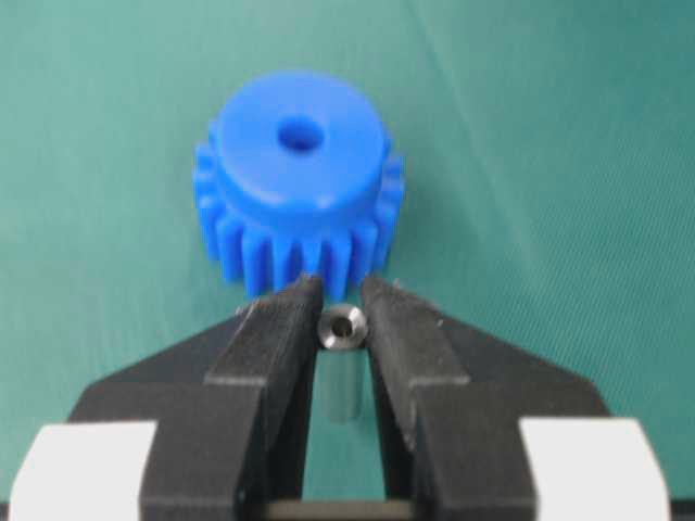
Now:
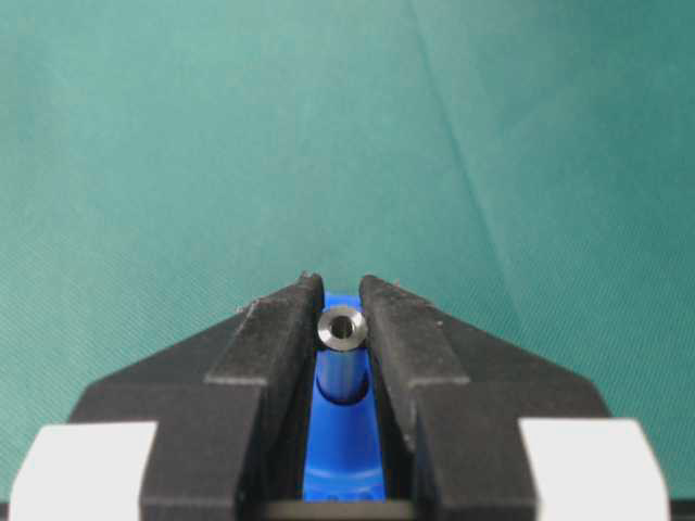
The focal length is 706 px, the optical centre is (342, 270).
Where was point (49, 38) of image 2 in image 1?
out of view
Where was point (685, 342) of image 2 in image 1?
[622, 152]
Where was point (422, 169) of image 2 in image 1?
[378, 26]
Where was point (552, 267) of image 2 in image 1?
[498, 98]
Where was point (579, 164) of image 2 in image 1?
[521, 18]
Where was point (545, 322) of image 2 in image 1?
[493, 140]
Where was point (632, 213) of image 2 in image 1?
[571, 54]
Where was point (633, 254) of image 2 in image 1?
[573, 86]
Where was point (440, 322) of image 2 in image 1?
on the gripper
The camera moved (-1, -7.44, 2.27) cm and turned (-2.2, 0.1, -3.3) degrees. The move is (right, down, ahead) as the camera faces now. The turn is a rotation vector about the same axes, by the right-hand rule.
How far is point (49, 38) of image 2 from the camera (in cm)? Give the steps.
Match in image 1: out of view, so can't triangulate
Depth ≈ 28.4 cm
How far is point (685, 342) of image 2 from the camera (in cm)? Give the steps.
Match in image 1: (622, 152)
Lens distortion: small
Corrected for the turn = (622, 152) rotated by (2.2, -0.1, 3.3) degrees = (630, 140)
Disparity in y = 140 - 342 = -202 px
Pixels from centre = 140 - 270 = -130 px
Depth = (focal length * move down - pixels from centre * move ahead) / disparity = (706 * (-7.44) - (-130) * 2.27) / (-202) = (-5252.64 - (-295.1)) / (-202) = -4957.54 / (-202) = 24.5 cm
